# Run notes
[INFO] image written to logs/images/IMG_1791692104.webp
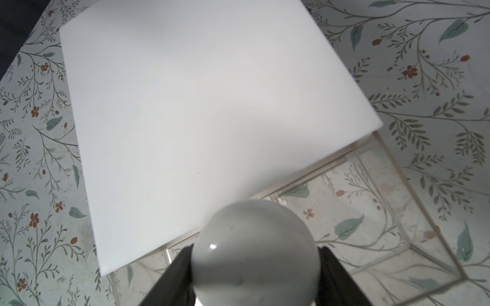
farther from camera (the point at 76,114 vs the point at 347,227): the point at 347,227
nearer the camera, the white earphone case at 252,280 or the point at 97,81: the white earphone case at 252,280
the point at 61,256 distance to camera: 0.318 m
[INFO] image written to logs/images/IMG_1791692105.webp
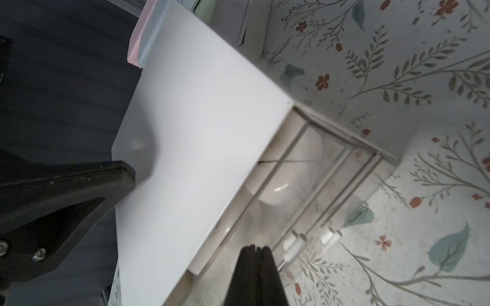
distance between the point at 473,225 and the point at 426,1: 0.163 m
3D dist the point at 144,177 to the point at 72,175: 0.039 m
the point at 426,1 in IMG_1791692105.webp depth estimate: 0.162 m
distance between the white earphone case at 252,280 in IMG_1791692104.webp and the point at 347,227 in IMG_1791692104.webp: 0.176 m
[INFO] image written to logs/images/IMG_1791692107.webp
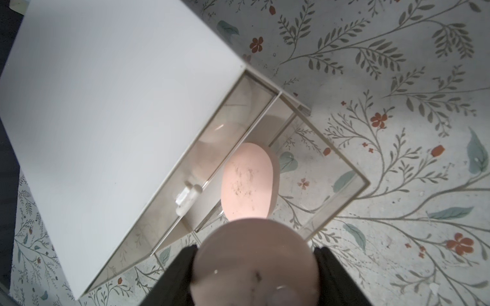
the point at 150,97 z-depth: 0.104 m
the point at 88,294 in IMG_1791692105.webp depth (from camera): 0.614 m
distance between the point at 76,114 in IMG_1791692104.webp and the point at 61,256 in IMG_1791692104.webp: 0.267 m
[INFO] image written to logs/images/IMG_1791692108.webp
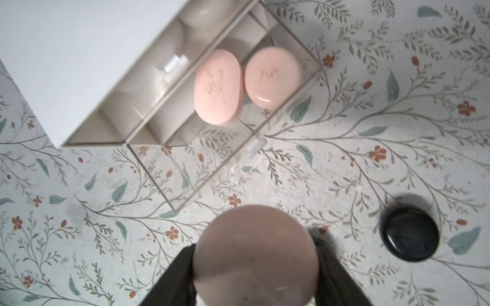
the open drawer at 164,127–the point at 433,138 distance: 0.270 m
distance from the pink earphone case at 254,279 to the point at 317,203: 0.174 m
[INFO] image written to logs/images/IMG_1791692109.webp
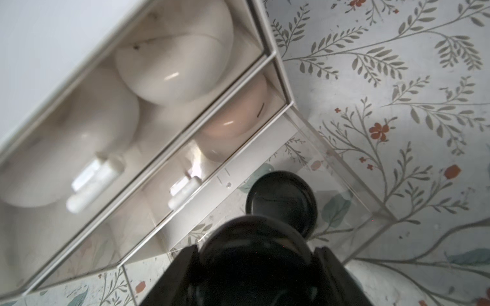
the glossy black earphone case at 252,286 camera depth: 0.082 m
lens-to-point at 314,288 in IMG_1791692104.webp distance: 0.081 m
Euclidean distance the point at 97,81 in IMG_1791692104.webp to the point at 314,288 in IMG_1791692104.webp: 0.162 m
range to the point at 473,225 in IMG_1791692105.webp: 0.133 m
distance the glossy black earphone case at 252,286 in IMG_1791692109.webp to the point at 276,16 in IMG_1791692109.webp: 0.214 m
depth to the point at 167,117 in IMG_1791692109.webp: 0.092 m
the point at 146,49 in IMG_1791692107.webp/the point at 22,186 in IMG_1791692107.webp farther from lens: the point at 22,186 in IMG_1791692107.webp
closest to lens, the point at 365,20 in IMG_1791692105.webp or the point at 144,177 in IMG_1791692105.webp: the point at 144,177 in IMG_1791692105.webp
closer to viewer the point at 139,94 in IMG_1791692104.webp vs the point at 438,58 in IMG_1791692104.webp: the point at 139,94 in IMG_1791692104.webp
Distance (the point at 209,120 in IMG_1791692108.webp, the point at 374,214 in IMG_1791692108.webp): 0.189 m
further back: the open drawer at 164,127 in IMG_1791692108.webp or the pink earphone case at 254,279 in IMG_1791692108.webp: the open drawer
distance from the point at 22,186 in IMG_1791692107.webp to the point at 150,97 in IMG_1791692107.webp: 0.555 m
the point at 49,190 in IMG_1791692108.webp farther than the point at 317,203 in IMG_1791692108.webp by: 0.090 m
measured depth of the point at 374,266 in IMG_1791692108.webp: 0.226 m
